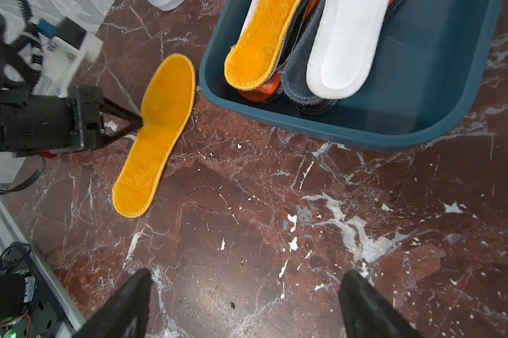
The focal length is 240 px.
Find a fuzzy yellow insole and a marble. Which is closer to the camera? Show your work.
Fuzzy yellow insole: pixel (169, 95), depth ≈ 38.7 cm
Marble: pixel (462, 219), depth ≈ 20.1 cm
Depths: 20.1 < 38.7
Closer: marble
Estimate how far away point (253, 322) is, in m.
0.243
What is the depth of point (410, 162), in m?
0.229
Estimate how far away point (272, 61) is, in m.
0.259
